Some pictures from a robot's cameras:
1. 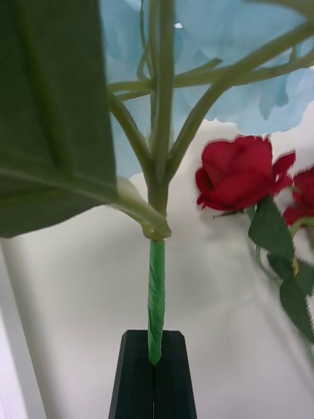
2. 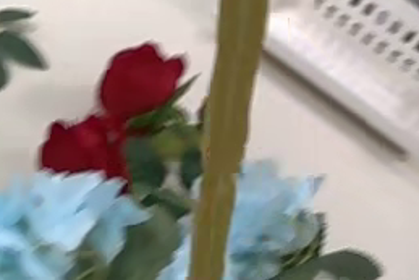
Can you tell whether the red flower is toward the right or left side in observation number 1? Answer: Right
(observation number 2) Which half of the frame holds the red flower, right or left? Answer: Left
